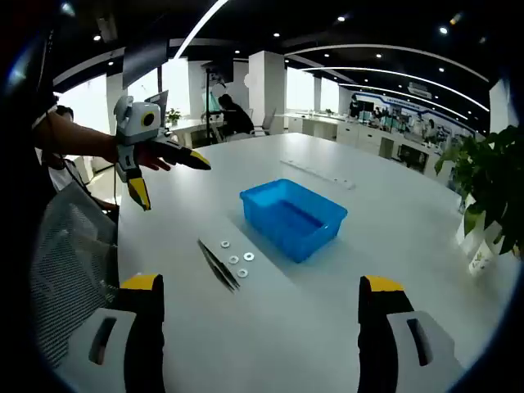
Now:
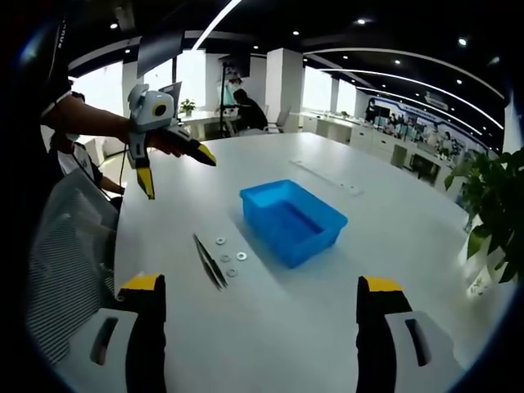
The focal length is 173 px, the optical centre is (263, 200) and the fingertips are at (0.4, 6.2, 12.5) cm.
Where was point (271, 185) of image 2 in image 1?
[269, 185]
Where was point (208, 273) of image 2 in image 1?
[218, 276]
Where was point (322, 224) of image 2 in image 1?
[322, 219]
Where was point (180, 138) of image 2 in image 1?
[170, 147]
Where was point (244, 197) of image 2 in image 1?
[244, 199]
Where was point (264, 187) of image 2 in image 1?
[263, 187]
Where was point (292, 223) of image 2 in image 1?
[294, 220]
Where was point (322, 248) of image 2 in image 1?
[326, 241]
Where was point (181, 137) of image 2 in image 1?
[170, 146]
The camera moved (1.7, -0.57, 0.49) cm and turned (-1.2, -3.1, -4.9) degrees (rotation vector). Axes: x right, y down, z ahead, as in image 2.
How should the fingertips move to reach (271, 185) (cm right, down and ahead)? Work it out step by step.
Same point in image 1: (269, 185)
Lens distortion: small
With the camera's turn undone = (269, 185) rotated by (1.2, 3.1, 4.9) degrees = (280, 182)
Disparity in x = 280 - 271 = 9 px, too small to triangulate
Depth by eye ≈ 35.4 cm
Right of the camera = (x - centre x) · depth / focal length = (271 - 263) · 35.4 / 173 = 1.6 cm
Down from the camera = (y - centre y) · depth / focal length = (185 - 200) · 35.4 / 173 = -3.1 cm
From the fingertips = (right, down, depth) - fingertips = (1.6, -3.1, 35.4) - (0.4, 6.2, 12.5) = (1.2, -9.3, 22.9) cm
Between the fingers? no
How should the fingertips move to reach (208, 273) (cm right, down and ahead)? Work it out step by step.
Same point in image 1: (218, 276)
Lens distortion: small
With the camera's turn undone = (218, 276) rotated by (1.2, 3.1, 4.9) degrees = (222, 267)
Disparity in x = 222 - 208 = 14 px
Pixels from centre = 222 - 263 = -41 px
Depth = (focal length · move right - pixels from centre · move ahead) / disparity = (173 · 1.7 - (-41) · 0.49) / 14 = (294.1 - (-20.09)) / 14 = 314.19 / 14 = 22.4 cm
Right of the camera ≈ -7.9 cm
Down from the camera ≈ 10.5 cm
From the fingertips = (right, down, depth) - fingertips = (-7.9, 10.5, 22.4) - (0.4, 6.2, 12.5) = (-8.3, 4.3, 9.9) cm
Between the fingers? no
